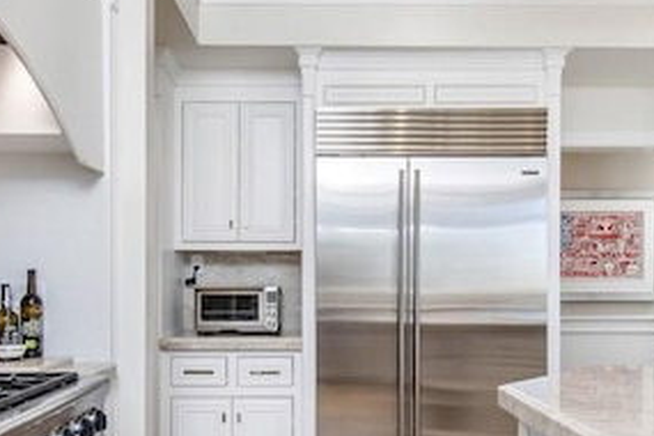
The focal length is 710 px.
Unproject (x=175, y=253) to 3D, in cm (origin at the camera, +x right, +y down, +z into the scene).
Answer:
(-89, 22, 413)

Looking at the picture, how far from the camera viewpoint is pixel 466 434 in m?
3.61

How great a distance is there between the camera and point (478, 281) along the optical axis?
12.1 ft

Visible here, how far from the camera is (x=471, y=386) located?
3.64 metres

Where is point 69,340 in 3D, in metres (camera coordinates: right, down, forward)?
(-0.91, 0.44, 2.46)

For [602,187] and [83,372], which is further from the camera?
[602,187]

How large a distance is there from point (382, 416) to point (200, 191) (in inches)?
63.7

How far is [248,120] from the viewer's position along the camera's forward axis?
13.6 feet

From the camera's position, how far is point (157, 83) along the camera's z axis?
3846 millimetres

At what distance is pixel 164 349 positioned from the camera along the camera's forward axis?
3.64 m

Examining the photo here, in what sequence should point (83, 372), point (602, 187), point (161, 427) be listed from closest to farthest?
point (83, 372) < point (161, 427) < point (602, 187)

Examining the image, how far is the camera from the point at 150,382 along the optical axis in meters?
2.67

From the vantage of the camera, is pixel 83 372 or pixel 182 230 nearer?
pixel 83 372

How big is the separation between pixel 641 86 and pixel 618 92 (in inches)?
5.4

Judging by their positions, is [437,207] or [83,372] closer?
[83,372]

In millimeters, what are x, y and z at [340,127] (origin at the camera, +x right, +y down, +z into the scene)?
(67, -459, 3777)

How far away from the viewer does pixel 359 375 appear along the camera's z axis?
3646 millimetres

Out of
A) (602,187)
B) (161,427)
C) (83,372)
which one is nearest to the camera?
(83,372)

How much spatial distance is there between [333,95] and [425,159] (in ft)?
1.95

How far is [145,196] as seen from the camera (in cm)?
259

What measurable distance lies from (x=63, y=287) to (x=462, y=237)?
204cm

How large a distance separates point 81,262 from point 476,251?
2.03 meters

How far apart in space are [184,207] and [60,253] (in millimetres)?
1593
